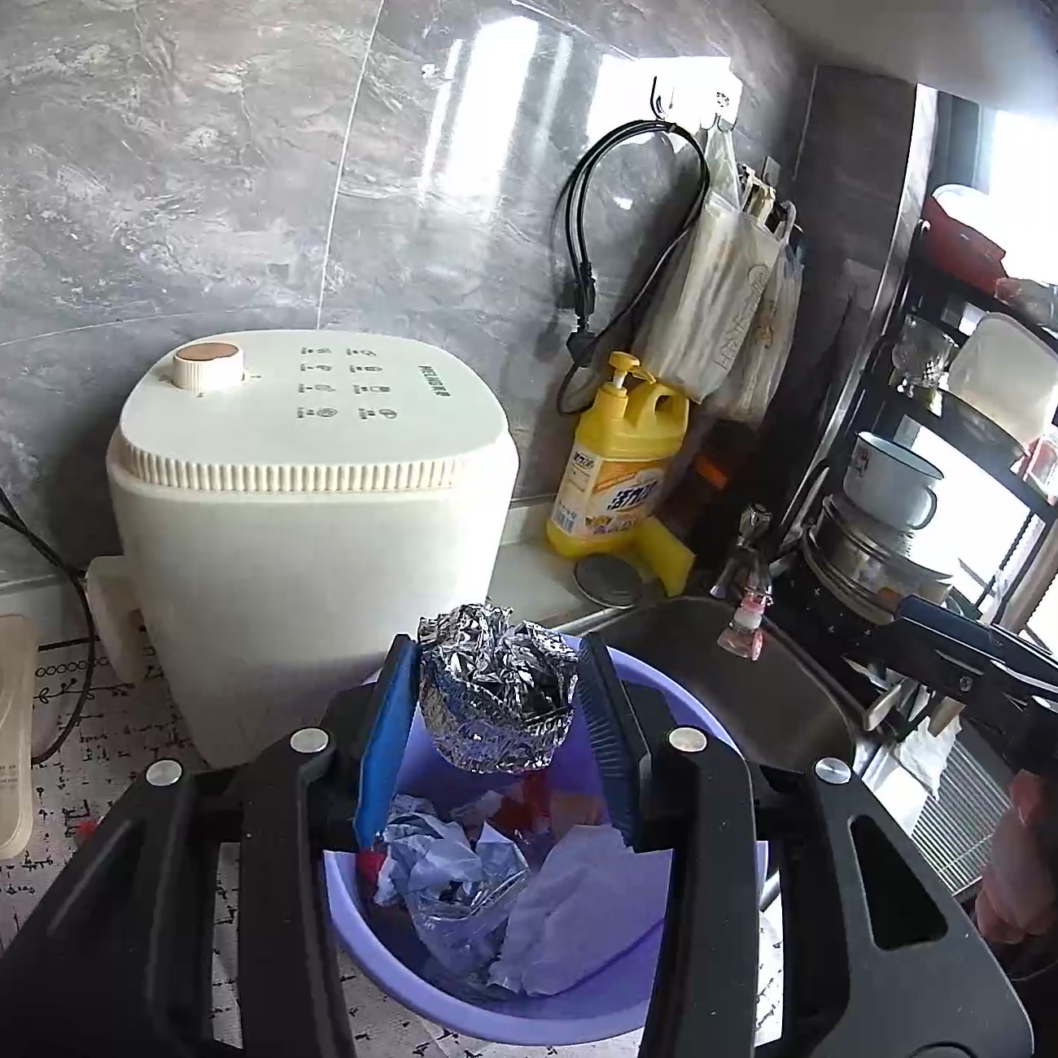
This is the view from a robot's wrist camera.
nearer of the yellow detergent bottle and the crumpled foil ball: The crumpled foil ball.
length estimate for the yellow detergent bottle: 0.225 metres.
closest to lens, the purple bin or the cream appliance: The purple bin.
